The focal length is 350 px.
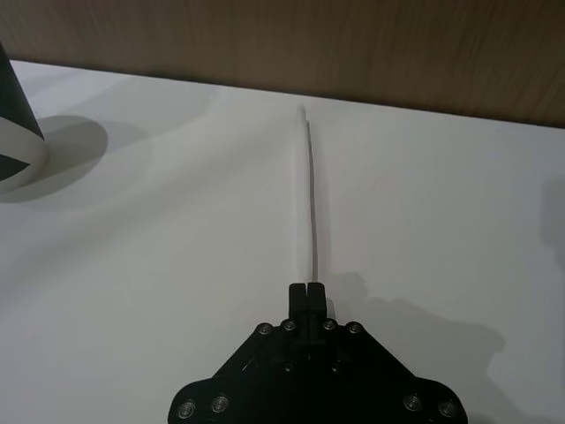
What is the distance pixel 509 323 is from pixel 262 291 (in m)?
0.134

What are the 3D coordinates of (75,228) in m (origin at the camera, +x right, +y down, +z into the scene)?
(-0.129, 0.010, 0.213)

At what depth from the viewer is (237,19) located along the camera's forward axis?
0.907 feet

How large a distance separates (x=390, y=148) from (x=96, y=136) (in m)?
0.230

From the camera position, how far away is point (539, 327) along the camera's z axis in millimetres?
182

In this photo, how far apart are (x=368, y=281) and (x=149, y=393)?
0.124m

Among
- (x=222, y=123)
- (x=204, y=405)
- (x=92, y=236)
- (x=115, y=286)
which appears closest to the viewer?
(x=204, y=405)

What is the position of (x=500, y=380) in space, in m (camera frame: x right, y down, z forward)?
(0.104, 0.081, 0.165)

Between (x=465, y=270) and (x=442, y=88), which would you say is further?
(x=442, y=88)

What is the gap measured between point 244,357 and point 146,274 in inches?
3.66

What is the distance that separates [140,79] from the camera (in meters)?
0.328

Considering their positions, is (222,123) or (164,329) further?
(222,123)

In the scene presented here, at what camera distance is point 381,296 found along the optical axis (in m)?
0.192

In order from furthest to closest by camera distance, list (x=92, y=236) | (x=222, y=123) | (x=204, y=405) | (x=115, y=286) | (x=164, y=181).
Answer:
1. (x=222, y=123)
2. (x=164, y=181)
3. (x=92, y=236)
4. (x=115, y=286)
5. (x=204, y=405)

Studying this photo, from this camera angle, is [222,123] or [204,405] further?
[222,123]

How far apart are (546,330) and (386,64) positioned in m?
0.215

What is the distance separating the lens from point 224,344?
0.171 meters

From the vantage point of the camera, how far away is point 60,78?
0.328 meters

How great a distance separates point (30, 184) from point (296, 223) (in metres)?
0.184

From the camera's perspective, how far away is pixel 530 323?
0.183m

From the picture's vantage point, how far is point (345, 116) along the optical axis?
294mm

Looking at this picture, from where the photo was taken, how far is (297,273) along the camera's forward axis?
0.194 metres

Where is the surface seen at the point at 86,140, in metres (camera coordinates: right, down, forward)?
(-0.153, -0.055, 0.266)
